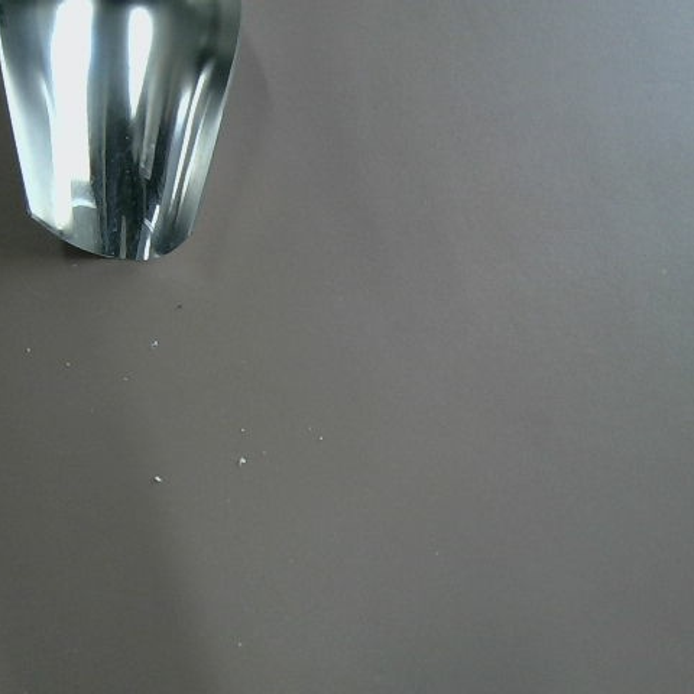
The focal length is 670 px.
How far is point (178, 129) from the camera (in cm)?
27.8
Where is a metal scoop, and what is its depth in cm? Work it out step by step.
Pixel: (117, 83)
Edges: (13, 130), (217, 130)
Size in pixels = 217 - 13 = 204 px
Physical size ≈ 8.1 cm
Depth = focal length * physical size / size in pixels = 670 * 8.1 / 204 = 26.6 cm
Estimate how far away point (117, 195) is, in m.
0.284
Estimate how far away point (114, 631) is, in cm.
31.1
